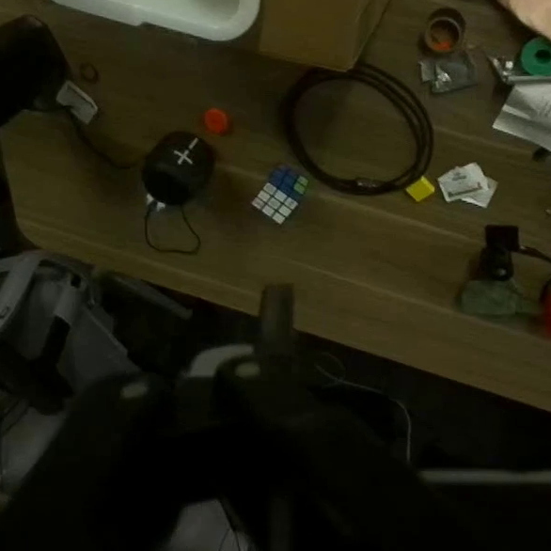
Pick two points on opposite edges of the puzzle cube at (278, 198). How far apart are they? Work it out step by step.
Physical span ≈ 8.1 cm
Opposite edges: (266, 215), (297, 172)
Apparent span = √((297 - 266)² + (215 - 172)²) = 53 px
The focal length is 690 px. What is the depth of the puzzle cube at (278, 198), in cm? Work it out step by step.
Distance = focal length × physical span / apparent span = 690 × 8.1 / 53 = 105.5 cm
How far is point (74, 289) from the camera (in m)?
1.83
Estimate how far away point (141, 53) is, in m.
1.00
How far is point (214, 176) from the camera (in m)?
1.10
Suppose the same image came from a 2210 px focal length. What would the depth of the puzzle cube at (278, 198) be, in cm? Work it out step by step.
Distance = focal length × physical span / apparent span = 2210 × 8.1 / 53 = 337.8 cm
